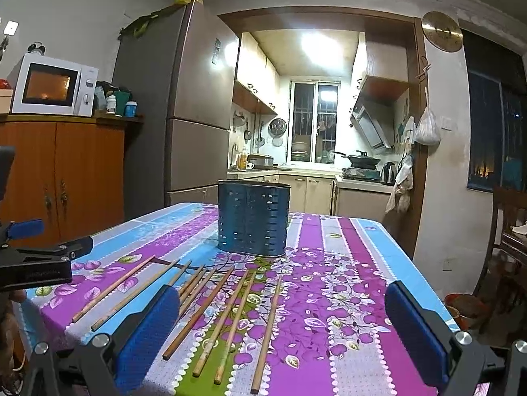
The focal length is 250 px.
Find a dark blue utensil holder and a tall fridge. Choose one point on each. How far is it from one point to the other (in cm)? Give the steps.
Dark blue utensil holder: at (253, 210), depth ≈ 47.4 cm
Tall fridge: at (179, 68), depth ≈ 94.8 cm
Gap in the image plane ≈ 82.0 cm
Depth gap = 94.8 - 47.4 = 47.4 cm
Straight-line distance = √(gap in the image plane² + depth gap²) = √(82.0² + 47.4²) = 94.7 cm
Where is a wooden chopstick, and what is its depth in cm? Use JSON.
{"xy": [183, 333], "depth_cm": 24.0}
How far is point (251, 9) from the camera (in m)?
1.41
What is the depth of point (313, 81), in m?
3.49
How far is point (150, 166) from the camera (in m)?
1.08
